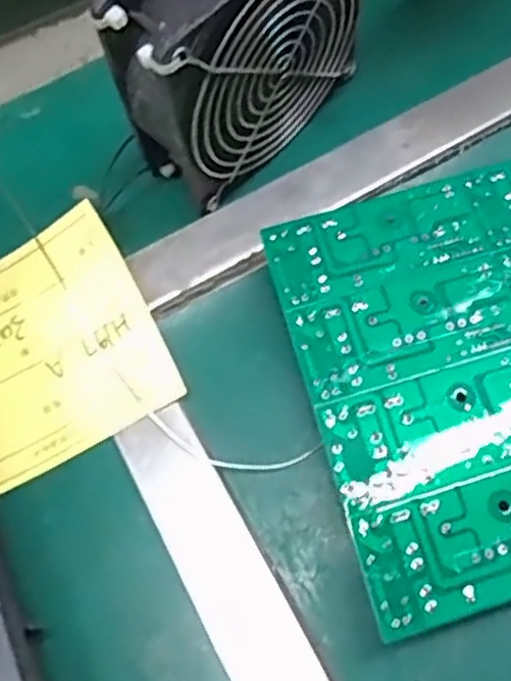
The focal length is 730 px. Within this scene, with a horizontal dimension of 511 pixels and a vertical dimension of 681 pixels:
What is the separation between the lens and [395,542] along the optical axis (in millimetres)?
278

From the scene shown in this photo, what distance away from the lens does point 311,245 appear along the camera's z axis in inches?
12.82

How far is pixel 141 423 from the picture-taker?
32.4cm

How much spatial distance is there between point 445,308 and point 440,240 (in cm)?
3.4

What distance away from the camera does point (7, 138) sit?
388 mm

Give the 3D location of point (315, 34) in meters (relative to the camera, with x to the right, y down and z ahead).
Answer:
(0.027, -0.138, 0.315)

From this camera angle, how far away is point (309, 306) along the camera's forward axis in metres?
0.32

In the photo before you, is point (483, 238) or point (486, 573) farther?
point (483, 238)

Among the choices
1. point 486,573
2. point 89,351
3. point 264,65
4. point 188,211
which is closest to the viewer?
point 486,573

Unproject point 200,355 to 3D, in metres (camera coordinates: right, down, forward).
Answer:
(-0.024, 0.006, 0.337)

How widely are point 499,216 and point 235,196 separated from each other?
0.13 m

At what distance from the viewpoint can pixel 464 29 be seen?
422 mm

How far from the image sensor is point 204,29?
10.11 inches

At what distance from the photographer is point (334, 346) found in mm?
306

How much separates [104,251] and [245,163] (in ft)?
0.26

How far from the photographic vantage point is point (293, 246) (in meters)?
0.33

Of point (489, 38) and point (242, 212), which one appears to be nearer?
point (242, 212)

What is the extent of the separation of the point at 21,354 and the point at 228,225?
0.11 m

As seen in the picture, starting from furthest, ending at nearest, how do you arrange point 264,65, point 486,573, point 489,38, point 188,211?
point 489,38
point 188,211
point 264,65
point 486,573

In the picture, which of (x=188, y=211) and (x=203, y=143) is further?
(x=188, y=211)

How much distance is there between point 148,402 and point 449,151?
0.20 meters

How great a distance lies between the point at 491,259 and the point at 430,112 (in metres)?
0.10

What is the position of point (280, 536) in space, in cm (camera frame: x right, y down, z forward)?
(1.1, 7.9, 30.9)
